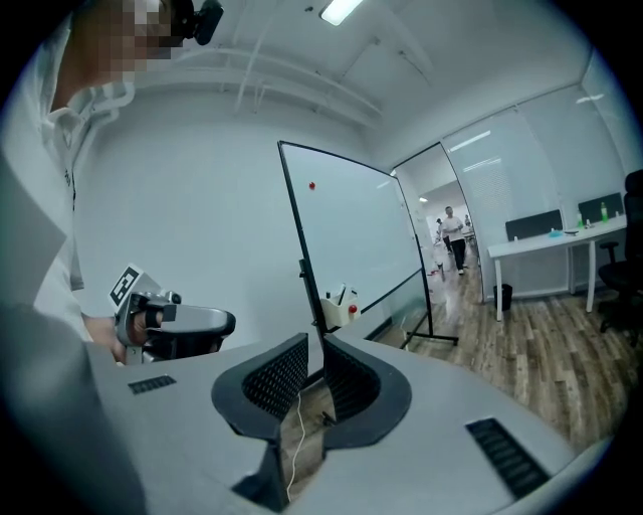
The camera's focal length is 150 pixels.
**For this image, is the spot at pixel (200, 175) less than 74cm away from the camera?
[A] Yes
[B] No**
[B]

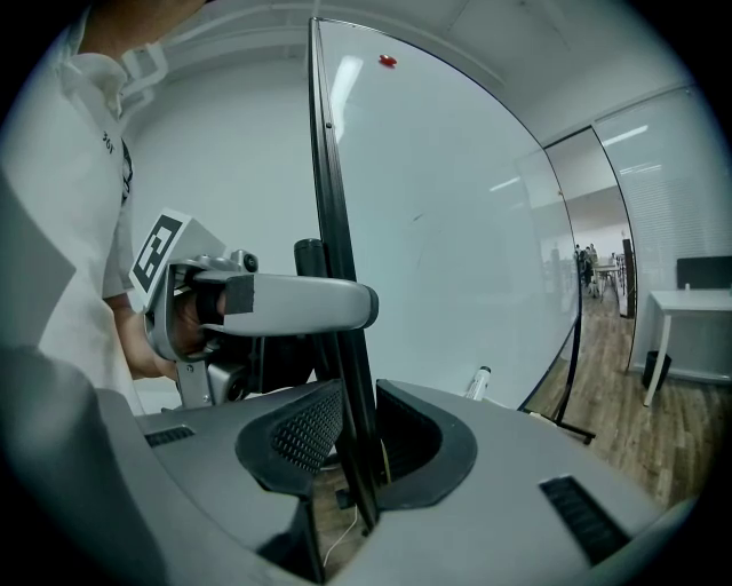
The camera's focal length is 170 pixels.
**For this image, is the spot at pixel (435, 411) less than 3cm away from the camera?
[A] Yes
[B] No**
[B]

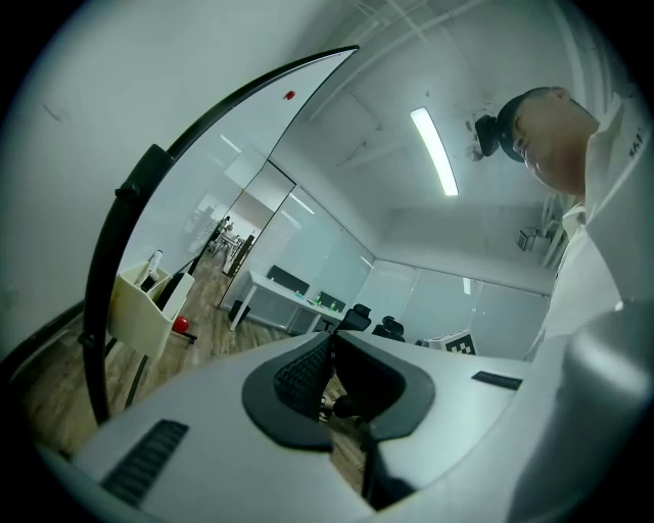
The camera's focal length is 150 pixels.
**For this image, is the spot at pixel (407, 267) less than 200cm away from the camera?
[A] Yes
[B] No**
[B]

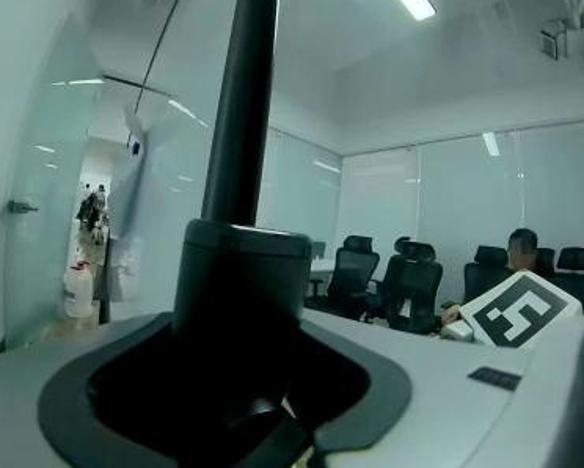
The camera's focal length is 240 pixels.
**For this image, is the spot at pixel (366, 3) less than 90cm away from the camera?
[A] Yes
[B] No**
[B]

